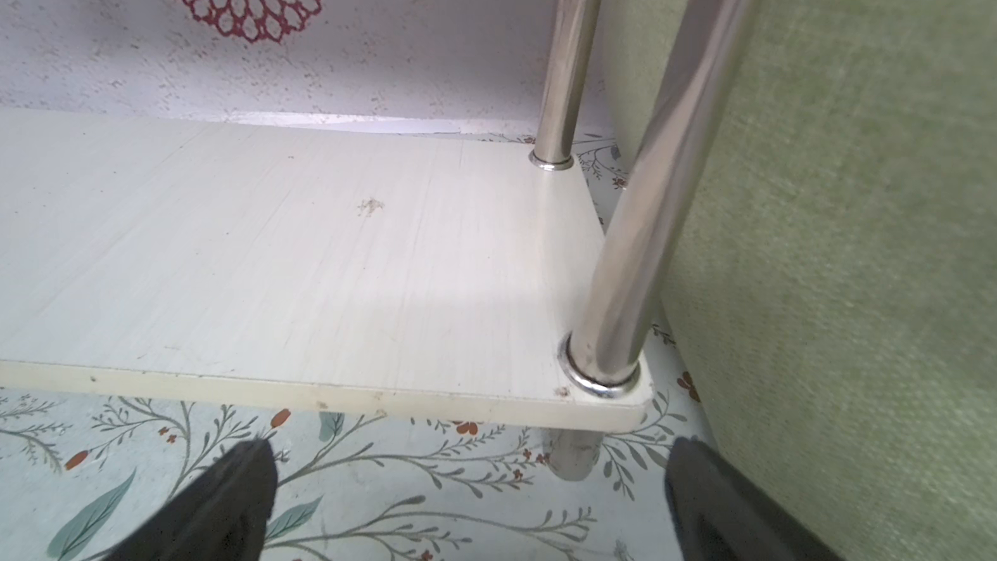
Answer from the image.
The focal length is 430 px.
Compute the up-down displacement of the green cushion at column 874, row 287 from the gripper's pointing axis in the gripper's frame. -> 3.2 cm up
What move in the plane perpendicular to the gripper's axis makes the tool tip face the chrome leg at column 654, row 203 head-on? -> 5.1 cm to the right, 4.0 cm up
